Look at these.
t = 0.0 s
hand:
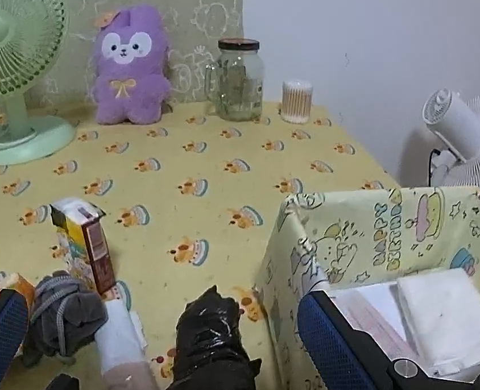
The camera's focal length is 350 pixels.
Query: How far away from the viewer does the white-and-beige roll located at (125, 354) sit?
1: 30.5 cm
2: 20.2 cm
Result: 2
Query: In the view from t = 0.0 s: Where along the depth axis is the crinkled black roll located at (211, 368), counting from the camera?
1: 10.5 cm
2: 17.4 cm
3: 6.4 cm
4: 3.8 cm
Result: 2
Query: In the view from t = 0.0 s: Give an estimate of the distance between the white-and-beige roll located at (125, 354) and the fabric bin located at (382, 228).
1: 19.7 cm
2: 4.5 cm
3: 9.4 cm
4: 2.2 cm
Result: 1
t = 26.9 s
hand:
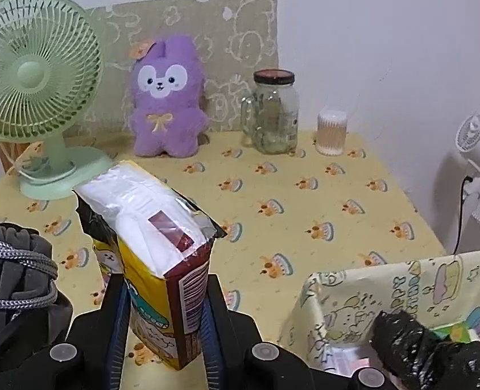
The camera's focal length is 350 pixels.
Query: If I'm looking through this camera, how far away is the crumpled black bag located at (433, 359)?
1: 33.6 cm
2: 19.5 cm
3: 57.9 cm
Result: 2
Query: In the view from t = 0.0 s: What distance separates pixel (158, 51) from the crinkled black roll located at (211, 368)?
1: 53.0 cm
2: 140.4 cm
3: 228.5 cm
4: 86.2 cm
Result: 1
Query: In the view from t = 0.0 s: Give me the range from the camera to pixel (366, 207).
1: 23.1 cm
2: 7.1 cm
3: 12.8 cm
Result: 1
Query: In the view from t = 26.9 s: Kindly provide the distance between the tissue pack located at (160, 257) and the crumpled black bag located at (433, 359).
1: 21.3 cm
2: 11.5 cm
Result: 1
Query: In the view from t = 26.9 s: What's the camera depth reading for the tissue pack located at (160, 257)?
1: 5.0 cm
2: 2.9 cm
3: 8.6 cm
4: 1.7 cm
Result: 3
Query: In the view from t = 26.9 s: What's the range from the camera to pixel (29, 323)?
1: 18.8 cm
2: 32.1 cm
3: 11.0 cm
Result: 3
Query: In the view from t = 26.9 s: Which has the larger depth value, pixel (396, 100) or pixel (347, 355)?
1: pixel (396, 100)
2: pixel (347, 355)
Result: 1
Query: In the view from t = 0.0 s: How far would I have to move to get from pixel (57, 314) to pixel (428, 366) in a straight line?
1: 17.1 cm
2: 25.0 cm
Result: 2
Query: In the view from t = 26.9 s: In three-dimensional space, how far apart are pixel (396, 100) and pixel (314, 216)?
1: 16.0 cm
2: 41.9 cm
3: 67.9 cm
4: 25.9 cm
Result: 2
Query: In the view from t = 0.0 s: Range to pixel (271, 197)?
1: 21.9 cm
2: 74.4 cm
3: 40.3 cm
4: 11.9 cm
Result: 3
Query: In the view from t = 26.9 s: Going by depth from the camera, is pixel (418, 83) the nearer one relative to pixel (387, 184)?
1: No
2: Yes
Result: 1
